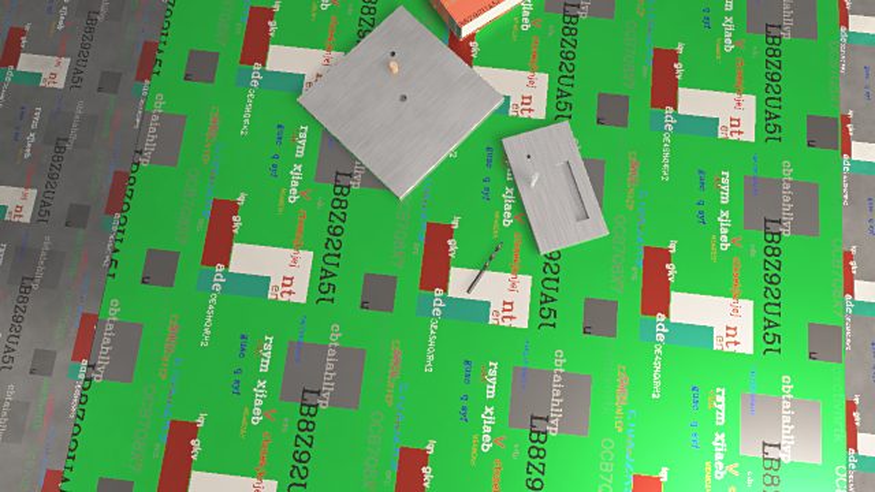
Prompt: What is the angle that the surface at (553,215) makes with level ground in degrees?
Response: 0°

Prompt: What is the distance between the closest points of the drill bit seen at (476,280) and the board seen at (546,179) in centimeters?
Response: 3.0 cm

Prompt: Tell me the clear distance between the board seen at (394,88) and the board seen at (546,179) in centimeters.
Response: 2.8 cm

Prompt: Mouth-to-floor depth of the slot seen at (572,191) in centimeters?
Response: 0.6 cm

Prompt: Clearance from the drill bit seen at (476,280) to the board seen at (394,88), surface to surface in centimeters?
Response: 9.9 cm

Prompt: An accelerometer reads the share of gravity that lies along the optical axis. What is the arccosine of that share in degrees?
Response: 12°

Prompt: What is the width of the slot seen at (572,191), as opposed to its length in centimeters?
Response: 1.3 cm

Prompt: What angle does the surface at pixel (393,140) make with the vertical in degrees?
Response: 90°

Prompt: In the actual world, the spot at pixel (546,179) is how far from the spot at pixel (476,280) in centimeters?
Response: 12.1 cm

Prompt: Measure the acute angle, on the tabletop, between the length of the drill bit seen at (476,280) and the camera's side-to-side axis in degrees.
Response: 56°

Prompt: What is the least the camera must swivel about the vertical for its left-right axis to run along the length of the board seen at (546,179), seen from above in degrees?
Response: 73°

